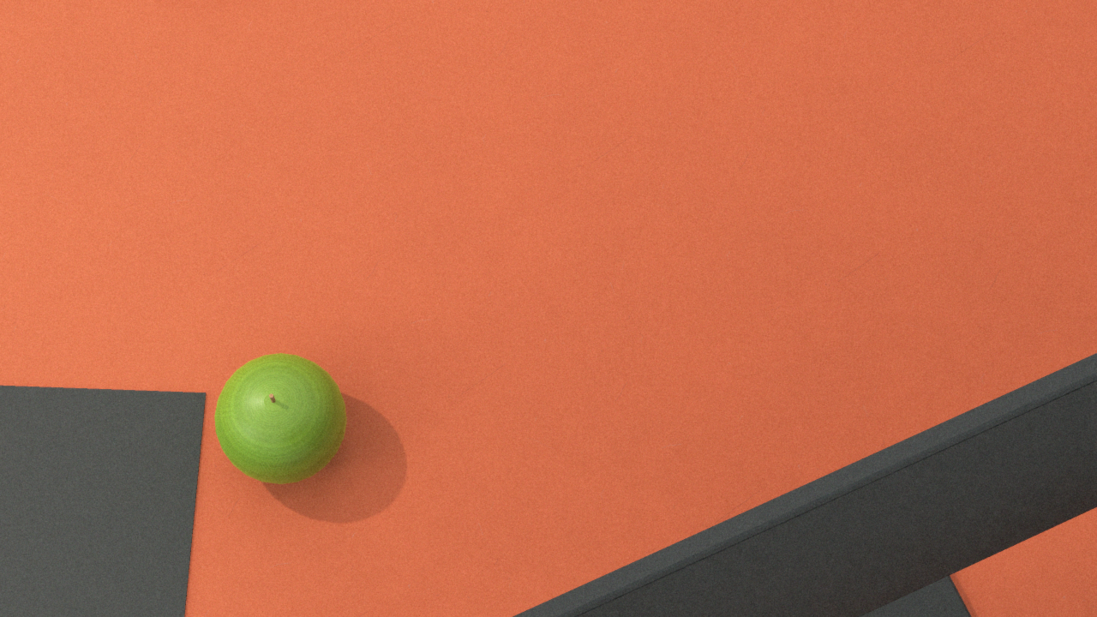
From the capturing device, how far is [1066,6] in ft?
4.58

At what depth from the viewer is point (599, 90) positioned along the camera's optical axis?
4.515ft

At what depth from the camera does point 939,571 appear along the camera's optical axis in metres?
1.12

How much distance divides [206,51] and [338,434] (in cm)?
29.4

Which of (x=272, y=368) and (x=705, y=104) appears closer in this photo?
(x=272, y=368)

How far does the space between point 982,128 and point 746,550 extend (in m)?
0.62

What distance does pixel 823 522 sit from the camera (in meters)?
0.84

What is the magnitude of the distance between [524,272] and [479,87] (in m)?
0.13

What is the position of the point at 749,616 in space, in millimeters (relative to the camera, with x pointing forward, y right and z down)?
(973, 92, 141)

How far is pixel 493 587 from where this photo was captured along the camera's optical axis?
1.27 meters

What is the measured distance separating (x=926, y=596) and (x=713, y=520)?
0.13 metres

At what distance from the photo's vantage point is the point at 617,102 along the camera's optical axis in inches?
54.06

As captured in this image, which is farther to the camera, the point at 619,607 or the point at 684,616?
the point at 684,616

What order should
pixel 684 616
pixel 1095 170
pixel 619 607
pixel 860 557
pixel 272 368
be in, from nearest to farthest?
1. pixel 619 607
2. pixel 684 616
3. pixel 860 557
4. pixel 272 368
5. pixel 1095 170

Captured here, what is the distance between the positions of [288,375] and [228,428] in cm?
4.6

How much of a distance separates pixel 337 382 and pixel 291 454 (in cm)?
8.8

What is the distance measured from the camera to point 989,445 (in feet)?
2.77

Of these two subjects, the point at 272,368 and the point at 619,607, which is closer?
the point at 619,607

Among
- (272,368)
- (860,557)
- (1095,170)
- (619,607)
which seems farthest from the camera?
(1095,170)

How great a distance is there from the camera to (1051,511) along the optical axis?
110.0cm

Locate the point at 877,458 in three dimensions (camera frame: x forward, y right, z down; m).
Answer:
(0.800, 0.124, 0.056)

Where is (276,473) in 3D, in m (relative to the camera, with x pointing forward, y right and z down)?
(1.241, -0.159, 0.096)

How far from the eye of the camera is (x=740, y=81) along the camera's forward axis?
137.8 cm
